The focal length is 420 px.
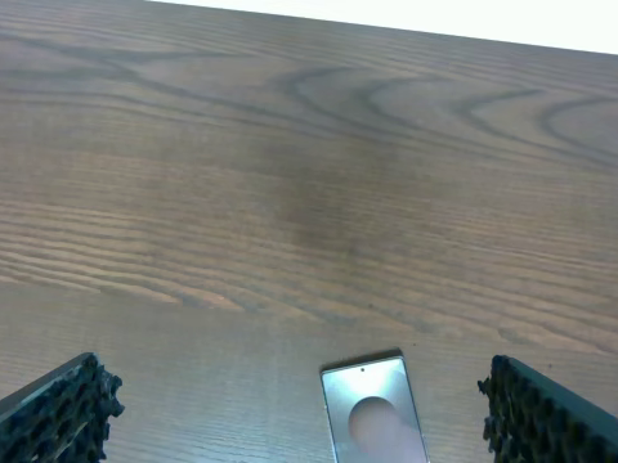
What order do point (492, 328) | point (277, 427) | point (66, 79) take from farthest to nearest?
point (66, 79) > point (492, 328) > point (277, 427)

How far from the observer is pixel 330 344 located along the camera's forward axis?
0.39m

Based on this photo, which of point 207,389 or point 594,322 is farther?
point 594,322

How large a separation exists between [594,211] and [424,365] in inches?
9.68

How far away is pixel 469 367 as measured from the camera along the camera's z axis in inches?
15.05

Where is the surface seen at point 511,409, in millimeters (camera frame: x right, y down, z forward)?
(41, 36, 85)

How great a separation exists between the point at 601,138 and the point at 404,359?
13.15 inches

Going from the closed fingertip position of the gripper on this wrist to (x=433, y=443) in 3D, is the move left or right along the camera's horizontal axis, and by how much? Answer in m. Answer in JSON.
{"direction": "right", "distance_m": 0.109}

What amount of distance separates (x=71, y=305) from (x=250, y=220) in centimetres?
18.5

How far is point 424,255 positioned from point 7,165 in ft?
1.44

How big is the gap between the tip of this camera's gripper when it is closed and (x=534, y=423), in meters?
0.05

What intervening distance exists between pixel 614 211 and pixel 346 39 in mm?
349

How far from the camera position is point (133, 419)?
362mm

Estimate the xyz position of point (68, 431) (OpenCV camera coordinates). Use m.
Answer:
(-0.045, 0.038, 0.078)

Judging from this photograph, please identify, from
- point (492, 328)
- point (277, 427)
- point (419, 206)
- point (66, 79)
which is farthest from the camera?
point (66, 79)

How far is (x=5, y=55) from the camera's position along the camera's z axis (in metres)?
0.47

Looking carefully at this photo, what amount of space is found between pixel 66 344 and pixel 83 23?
36.8 centimetres

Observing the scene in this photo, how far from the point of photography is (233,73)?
47.4cm

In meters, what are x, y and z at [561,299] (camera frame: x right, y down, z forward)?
(0.246, 0.066, 0.404)

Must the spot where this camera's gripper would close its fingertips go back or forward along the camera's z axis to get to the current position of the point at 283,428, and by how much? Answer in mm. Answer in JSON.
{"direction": "forward", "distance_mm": 268}

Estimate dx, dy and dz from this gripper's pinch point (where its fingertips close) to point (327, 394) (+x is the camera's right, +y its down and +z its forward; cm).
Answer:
(1.7, 10.9, 27.1)

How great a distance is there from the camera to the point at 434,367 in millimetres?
381

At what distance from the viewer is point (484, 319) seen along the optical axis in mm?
396

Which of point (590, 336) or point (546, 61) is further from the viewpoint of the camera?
point (546, 61)

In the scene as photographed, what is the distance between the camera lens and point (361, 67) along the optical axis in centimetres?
48.1

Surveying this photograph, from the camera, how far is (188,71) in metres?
0.47

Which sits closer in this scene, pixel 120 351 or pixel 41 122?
pixel 120 351
